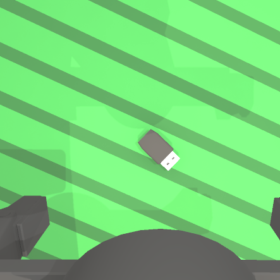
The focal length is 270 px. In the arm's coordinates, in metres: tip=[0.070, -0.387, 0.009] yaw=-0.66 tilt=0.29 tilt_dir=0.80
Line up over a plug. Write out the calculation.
Plug: pixel (159, 149)
Spot straight below the gripper: (157, 181)
Offset right in the image ≈ 0.001 m
Offset up in the image ≈ 0.027 m
Image right, in the arm's axes = (cos(yaw), sin(yaw)) = (cos(-0.66), sin(-0.66)) = (0.790, -0.613)
Image up, in the arm's axes = (-sin(yaw), cos(yaw)) = (0.613, 0.790)
Move = offset right × image right + offset up × image up = 0.001 × (0.790, -0.613) + 0.027 × (0.613, 0.790) = (0.017, 0.021) m
Target = tip + move = (0.070, -0.387) + (0.017, 0.021) = (0.087, -0.366) m
Distance to move = √(0.017² + 0.021²) = 0.027 m
Lined up already (within 0.02 m)? 0.027 ≥ 0.02, so no
